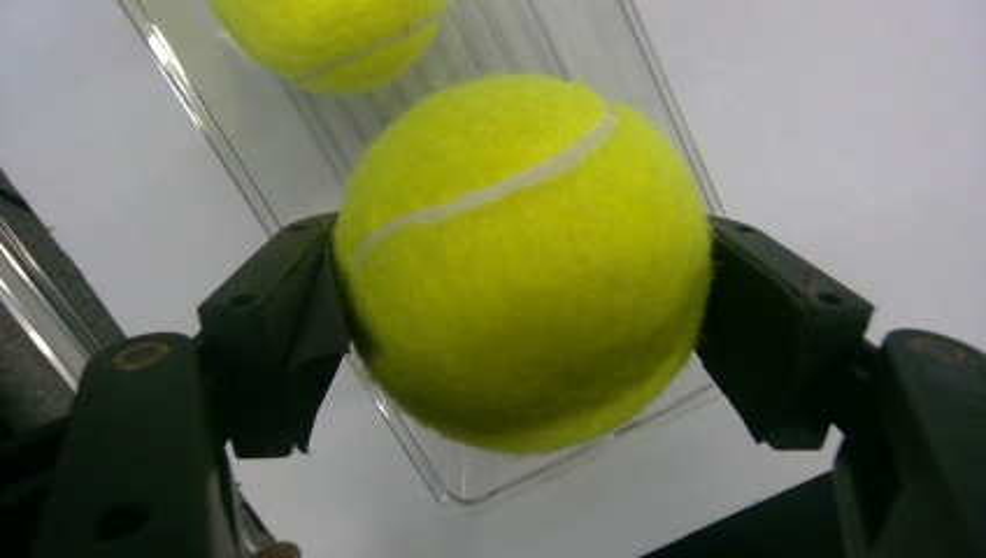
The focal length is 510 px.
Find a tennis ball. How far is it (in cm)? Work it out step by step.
Position in the image: (340, 45)
Endpoints: (240, 46), (426, 46)
Span in the image = 426 − 240 = 186 px
Actual span ≈ 5.0 cm
Distance = focal length × actual span / span in the image = 510 × 5.0 / 186 = 13.7 cm
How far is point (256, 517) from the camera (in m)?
0.219
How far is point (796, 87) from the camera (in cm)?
18.6
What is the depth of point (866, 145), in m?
0.192
